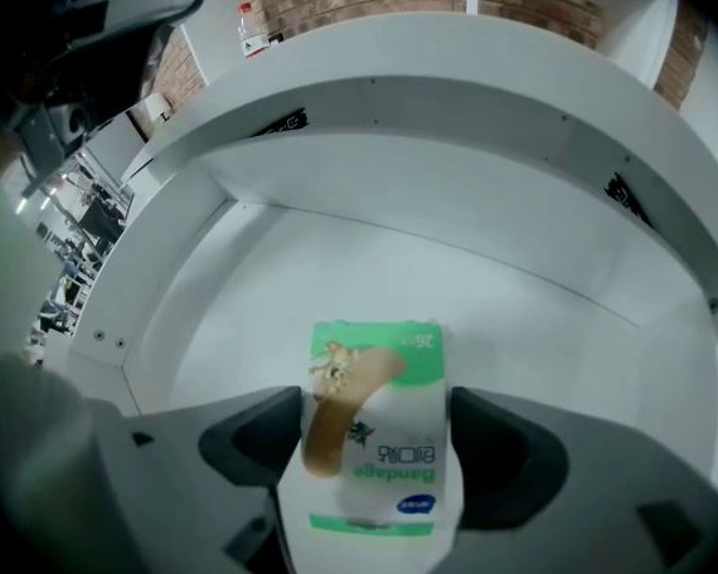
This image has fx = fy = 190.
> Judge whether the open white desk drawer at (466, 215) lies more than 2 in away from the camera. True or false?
True.
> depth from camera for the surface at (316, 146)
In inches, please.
4.1 in.
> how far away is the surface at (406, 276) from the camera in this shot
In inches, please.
5.2 in.
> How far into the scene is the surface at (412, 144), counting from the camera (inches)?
3.1 in.
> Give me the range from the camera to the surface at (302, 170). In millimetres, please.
133 mm.
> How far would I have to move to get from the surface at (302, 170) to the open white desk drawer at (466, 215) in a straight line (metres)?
0.122 m.
